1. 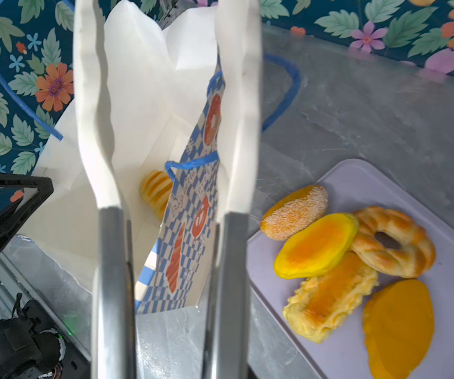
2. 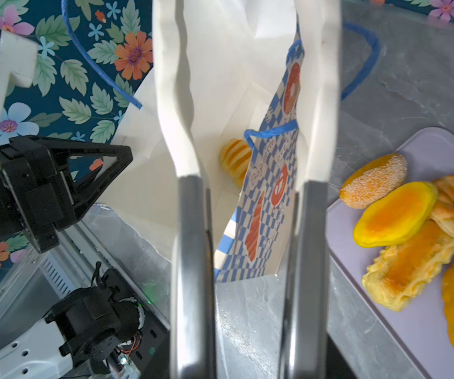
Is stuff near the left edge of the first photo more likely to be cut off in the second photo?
No.
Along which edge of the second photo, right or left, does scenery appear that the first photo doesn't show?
Left.
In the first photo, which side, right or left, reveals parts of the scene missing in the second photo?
Right.
